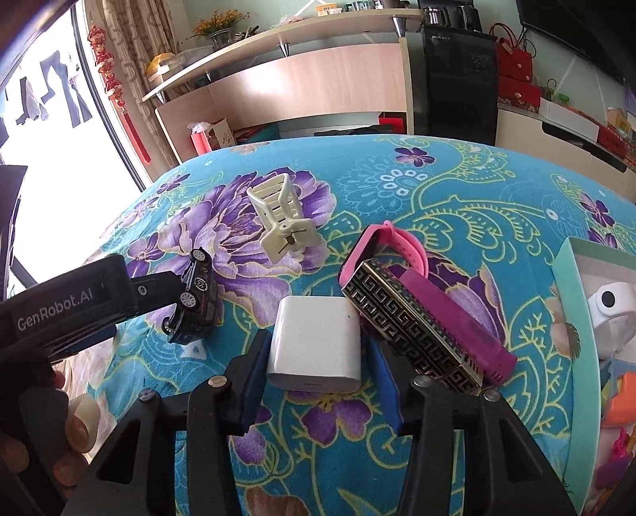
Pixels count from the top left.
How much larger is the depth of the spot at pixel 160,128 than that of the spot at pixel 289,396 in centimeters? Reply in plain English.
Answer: From the camera, the spot at pixel 160,128 is more distant than the spot at pixel 289,396 by 86.6 centimeters.
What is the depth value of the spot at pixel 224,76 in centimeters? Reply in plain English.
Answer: By my estimate, the spot at pixel 224,76 is 112.1 centimeters from the camera.
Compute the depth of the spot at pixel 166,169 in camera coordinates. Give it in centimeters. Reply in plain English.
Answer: The distance between the lens and the spot at pixel 166,169 is 115.8 centimeters.
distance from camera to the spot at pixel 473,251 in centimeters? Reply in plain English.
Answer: By my estimate, the spot at pixel 473,251 is 14.1 centimeters from the camera.
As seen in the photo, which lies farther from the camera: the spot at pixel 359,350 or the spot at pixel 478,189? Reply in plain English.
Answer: Between the spot at pixel 359,350 and the spot at pixel 478,189, the more distant from the lens is the spot at pixel 478,189.
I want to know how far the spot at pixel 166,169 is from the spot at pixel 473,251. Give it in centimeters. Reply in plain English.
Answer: distance from the spot at pixel 166,169 to the spot at pixel 473,251 is roughly 155.5 centimeters
